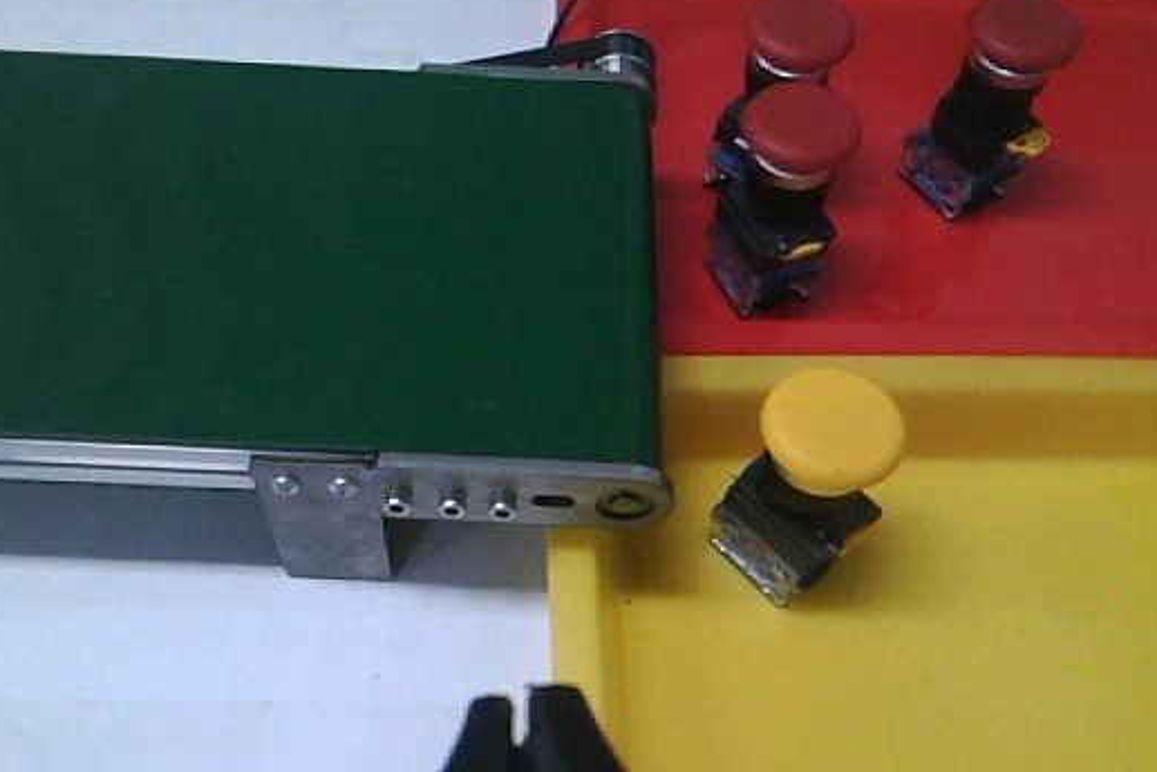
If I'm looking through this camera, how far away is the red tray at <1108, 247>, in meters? 0.424 m
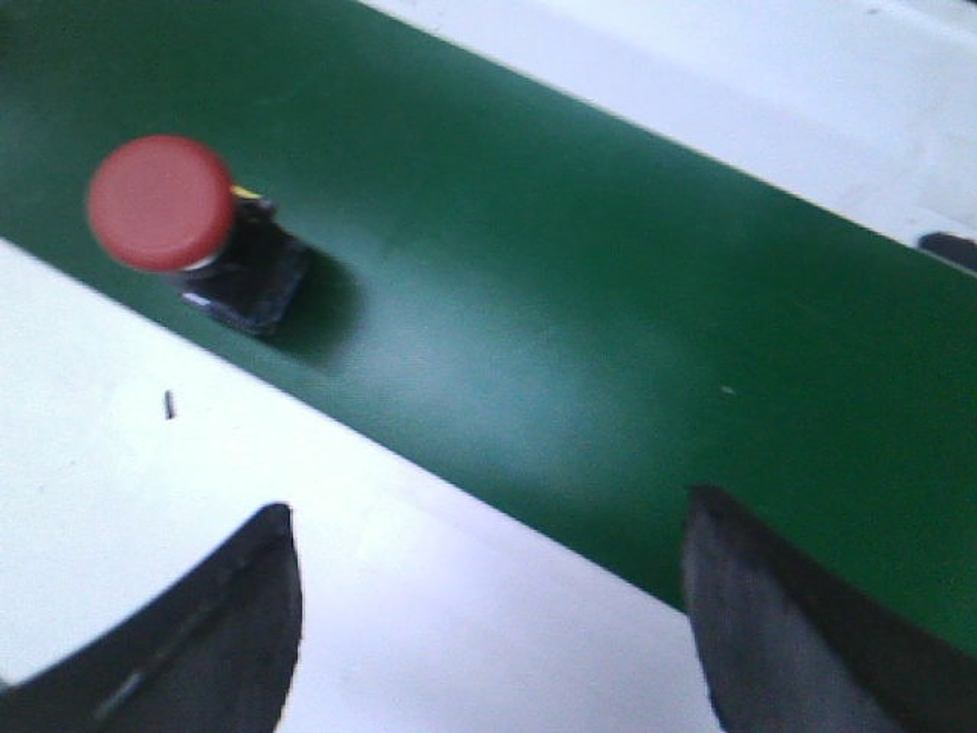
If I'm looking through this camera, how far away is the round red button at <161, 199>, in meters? 0.182 m
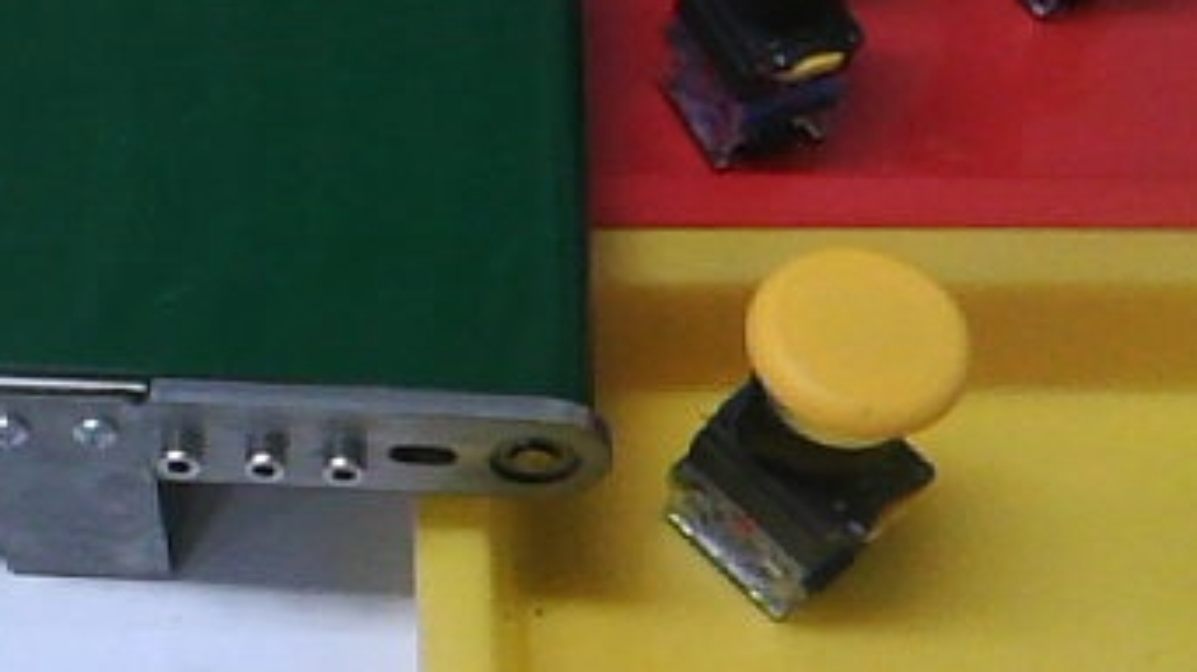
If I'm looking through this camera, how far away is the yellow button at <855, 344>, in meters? 0.294 m
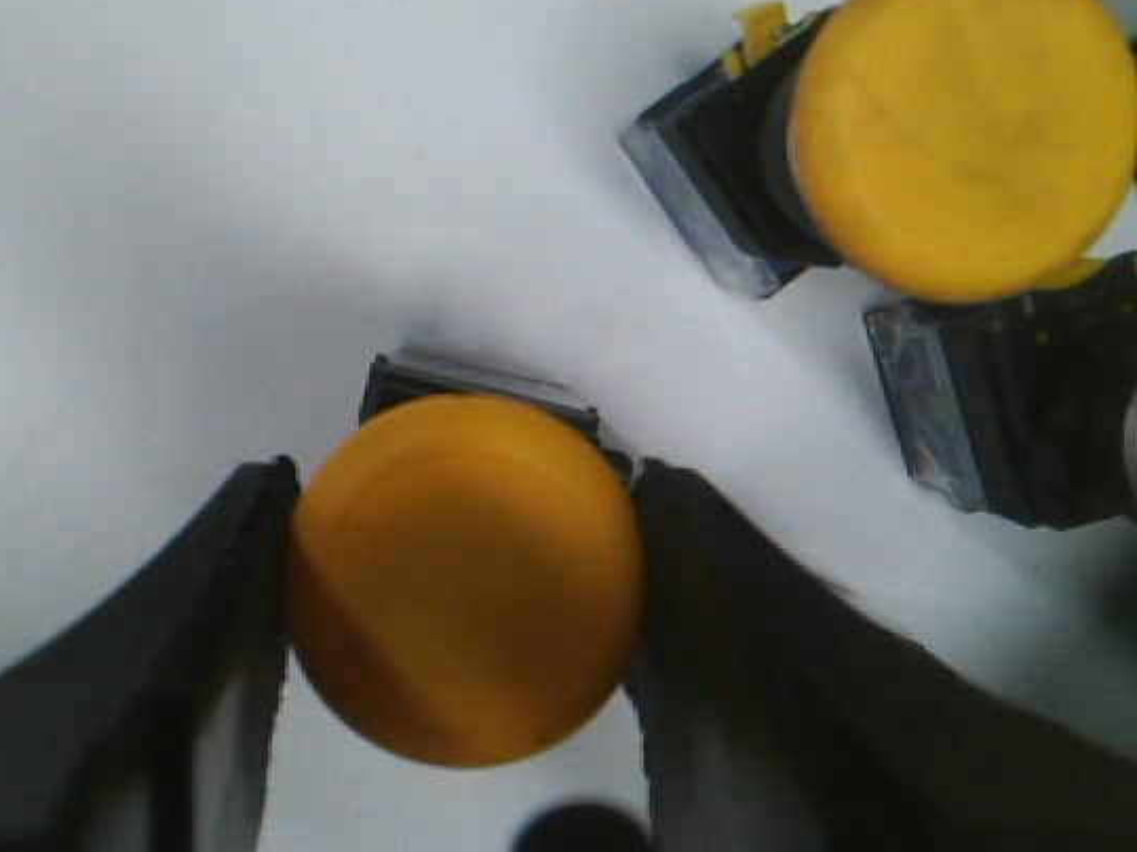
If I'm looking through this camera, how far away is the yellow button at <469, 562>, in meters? 0.108 m
